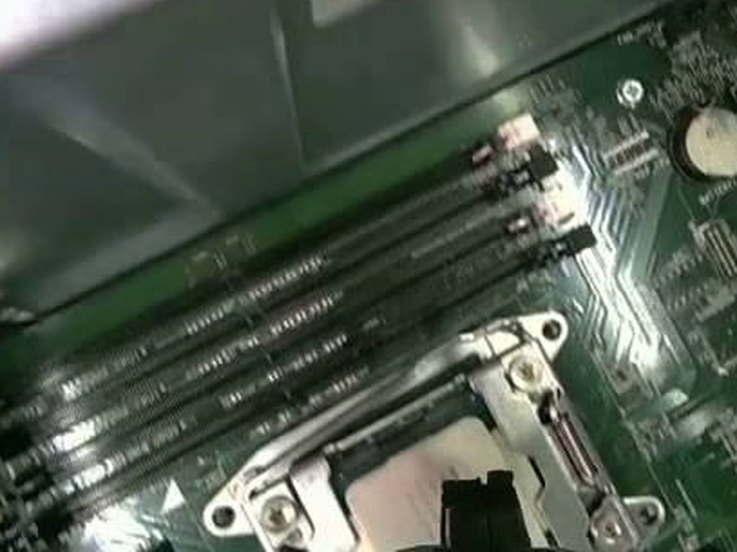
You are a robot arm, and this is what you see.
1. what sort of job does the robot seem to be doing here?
working on computer hardware
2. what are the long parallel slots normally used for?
holding memory sticks
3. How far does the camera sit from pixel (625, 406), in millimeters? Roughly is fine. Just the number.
189
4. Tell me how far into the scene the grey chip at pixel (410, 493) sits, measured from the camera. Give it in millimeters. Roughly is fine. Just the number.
178
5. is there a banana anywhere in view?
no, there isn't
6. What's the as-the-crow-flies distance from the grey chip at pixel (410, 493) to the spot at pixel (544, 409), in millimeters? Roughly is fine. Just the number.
39
